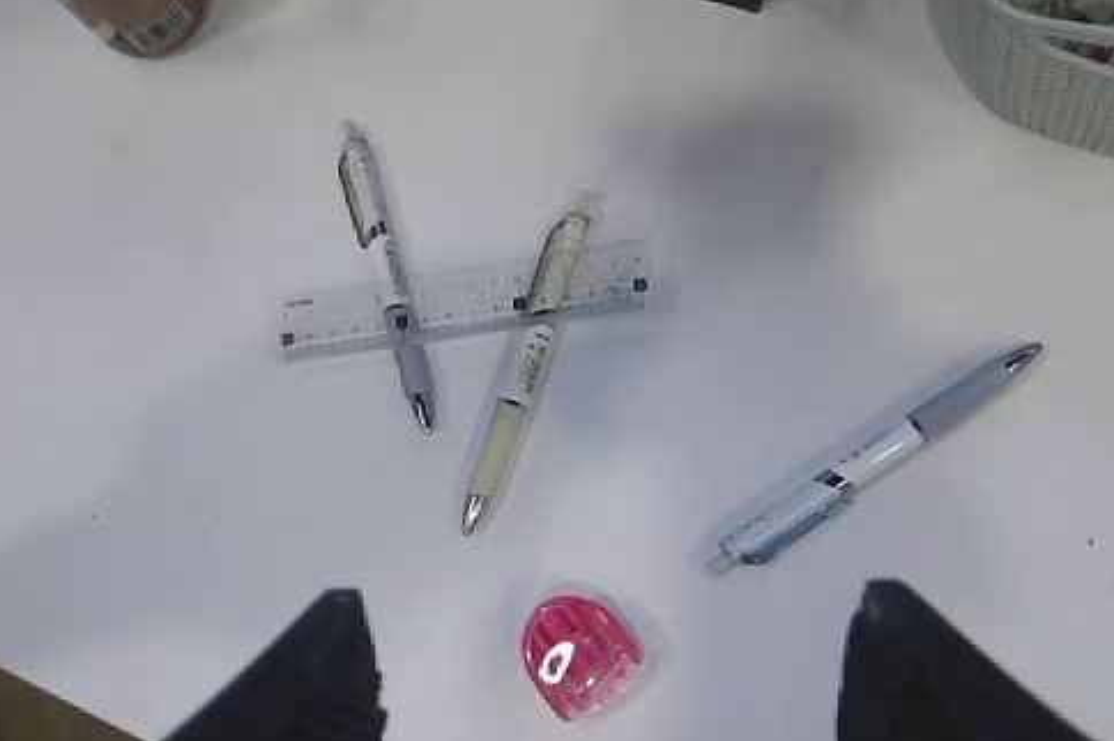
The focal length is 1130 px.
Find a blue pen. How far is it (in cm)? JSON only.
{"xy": [873, 459], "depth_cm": 41.1}
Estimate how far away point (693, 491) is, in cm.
43.1
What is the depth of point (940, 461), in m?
0.416
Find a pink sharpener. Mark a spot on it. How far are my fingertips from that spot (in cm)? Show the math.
Where the fingertips would meet: at (600, 615), depth ≈ 12.1 cm
Pink sharpener: at (581, 661), depth ≈ 40.4 cm
Ahead = object depth - fingertip depth = 40.4 - 12.1 = 28.3 cm
Right of the fingertips ≈ -1.0 cm
Down from the fingertips ≈ 7.6 cm
Straight-line distance = √(ahead² + right² + down²) = √(28.3² + (-1.0)² + 7.6²) = 29.3 cm
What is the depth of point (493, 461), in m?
0.442
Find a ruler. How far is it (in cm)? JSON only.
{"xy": [466, 300], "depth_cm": 46.6}
